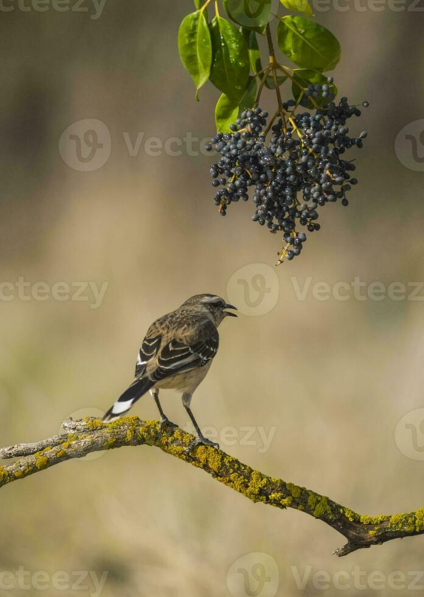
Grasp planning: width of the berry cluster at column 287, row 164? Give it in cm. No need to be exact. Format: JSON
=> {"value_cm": 19}
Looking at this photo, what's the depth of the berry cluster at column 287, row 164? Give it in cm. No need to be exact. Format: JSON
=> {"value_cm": 110}
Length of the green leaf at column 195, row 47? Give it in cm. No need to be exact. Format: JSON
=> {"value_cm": 9}
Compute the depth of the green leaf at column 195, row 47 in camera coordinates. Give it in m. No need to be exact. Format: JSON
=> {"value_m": 1.13}
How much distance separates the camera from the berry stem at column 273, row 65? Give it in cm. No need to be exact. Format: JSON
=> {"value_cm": 111}
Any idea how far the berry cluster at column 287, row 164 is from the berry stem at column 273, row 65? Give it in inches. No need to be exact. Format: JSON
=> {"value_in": 4}
